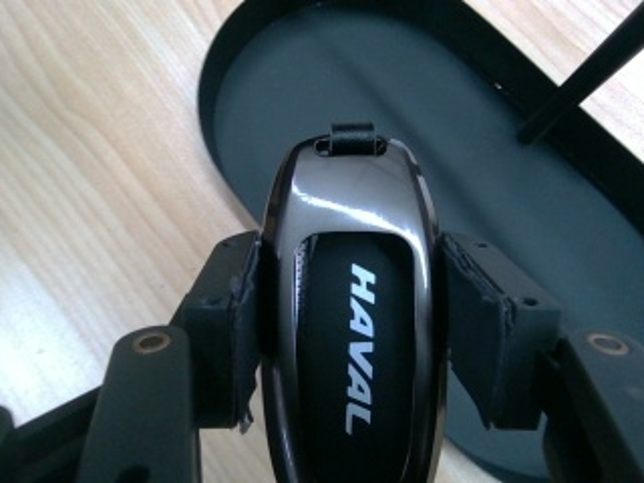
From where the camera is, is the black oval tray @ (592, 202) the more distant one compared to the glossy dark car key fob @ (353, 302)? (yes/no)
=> Yes.
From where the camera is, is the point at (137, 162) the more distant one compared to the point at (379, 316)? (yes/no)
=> Yes.
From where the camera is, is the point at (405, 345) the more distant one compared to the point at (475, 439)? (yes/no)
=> No.
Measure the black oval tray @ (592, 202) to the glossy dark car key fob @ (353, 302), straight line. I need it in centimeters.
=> 20.4 cm.
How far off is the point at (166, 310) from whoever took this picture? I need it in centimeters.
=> 22.7 cm.
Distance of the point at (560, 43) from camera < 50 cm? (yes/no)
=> Yes.
